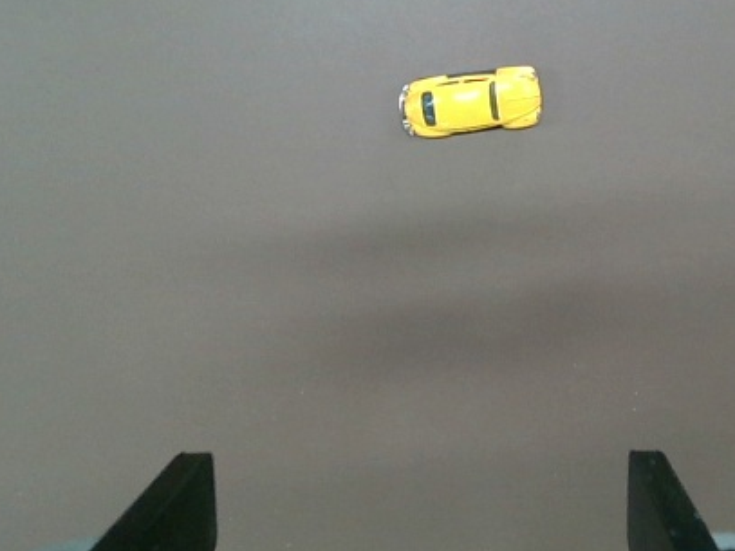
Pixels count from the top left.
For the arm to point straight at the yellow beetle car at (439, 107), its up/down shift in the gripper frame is 0.098 m up.
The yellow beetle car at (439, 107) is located 0.386 m from the end effector's fingertips.
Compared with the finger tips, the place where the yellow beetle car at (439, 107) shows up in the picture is higher.
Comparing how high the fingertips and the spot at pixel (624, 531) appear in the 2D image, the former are higher.
